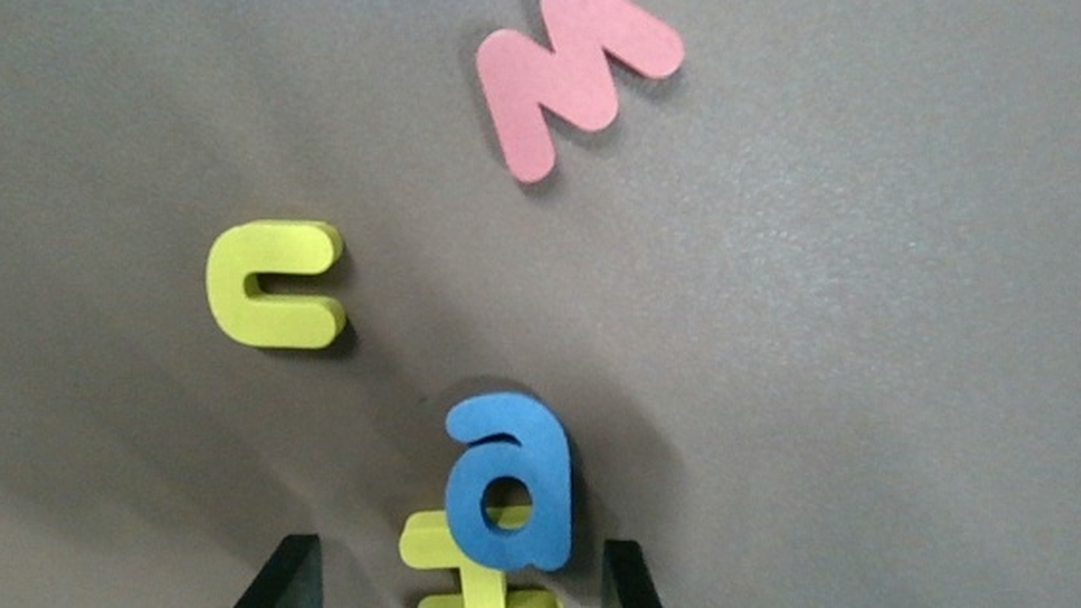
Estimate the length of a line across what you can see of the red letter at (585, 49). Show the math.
Actual size ≈ 3.1 cm
Edge pixels: (492, 125), (638, 6)
Size in pixels = √((638 − 492)² + (125 − 6)²) = 188 px
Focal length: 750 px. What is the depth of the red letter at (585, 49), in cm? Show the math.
Depth = focal length × actual size / size in pixels = 750 × 3.1 / 188 = 12.4 cm
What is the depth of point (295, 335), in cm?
14.0
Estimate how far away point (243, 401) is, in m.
0.152
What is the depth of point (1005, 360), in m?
0.143
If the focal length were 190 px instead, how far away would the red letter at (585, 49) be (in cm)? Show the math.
Depth = focal length × actual size / size in pixels = 190 × 3.1 / 188 = 3.1 cm
